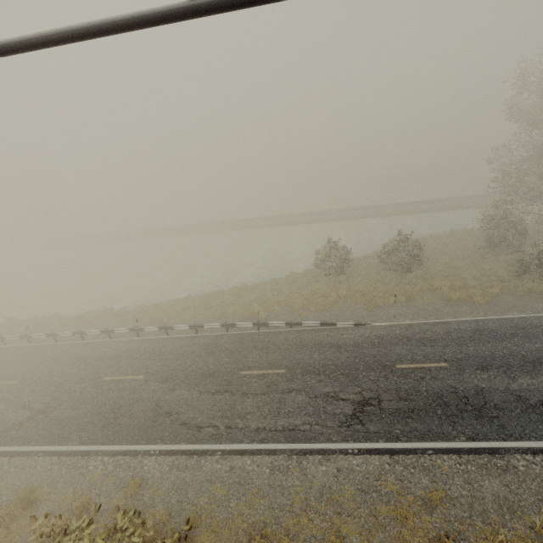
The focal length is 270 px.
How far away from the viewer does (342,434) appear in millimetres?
10031

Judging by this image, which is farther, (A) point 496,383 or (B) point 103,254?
(B) point 103,254

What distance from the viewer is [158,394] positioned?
42.1 feet

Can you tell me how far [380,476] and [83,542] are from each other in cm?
812

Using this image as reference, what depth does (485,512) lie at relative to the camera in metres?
7.65

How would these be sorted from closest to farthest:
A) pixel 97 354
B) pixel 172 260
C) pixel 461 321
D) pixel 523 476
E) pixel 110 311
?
pixel 523 476 < pixel 461 321 < pixel 97 354 < pixel 110 311 < pixel 172 260

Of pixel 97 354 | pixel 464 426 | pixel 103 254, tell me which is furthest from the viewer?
pixel 103 254

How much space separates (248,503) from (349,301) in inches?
512

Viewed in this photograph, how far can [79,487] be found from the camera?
954cm

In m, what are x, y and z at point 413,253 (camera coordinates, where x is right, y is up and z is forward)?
(11.43, 1.47, 21.83)

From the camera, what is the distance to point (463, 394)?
35.6 feet

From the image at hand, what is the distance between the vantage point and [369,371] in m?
12.6

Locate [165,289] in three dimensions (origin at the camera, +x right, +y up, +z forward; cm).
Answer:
(-1027, -176, 2619)

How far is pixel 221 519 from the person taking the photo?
8242 mm

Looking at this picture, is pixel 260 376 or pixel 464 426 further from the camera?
pixel 260 376

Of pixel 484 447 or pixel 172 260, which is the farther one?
pixel 172 260

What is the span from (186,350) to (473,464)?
1349 centimetres

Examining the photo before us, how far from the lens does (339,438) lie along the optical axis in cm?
993

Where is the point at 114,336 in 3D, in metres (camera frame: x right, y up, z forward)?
(-10.76, -4.44, 18.56)

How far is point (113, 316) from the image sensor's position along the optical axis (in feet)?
68.7
